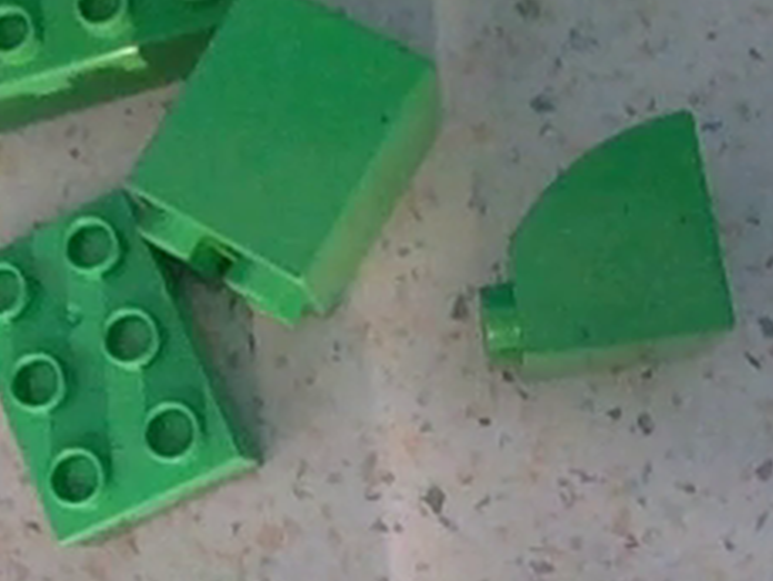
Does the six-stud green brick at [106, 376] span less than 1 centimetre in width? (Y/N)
N
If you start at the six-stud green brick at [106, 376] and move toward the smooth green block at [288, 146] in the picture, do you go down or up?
up
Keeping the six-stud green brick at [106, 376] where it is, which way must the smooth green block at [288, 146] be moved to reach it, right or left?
left
